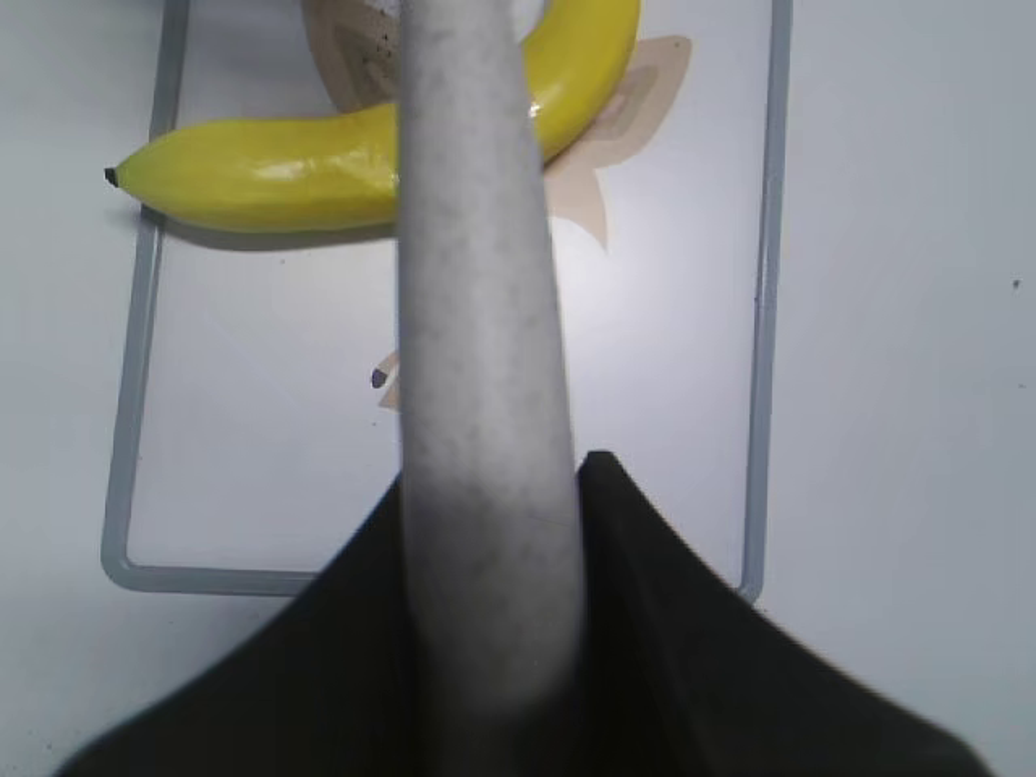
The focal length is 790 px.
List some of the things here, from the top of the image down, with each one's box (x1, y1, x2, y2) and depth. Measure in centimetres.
- yellow banana: [105, 0, 639, 233], 24.3 cm
- white cutting board: [128, 0, 771, 584], 26.7 cm

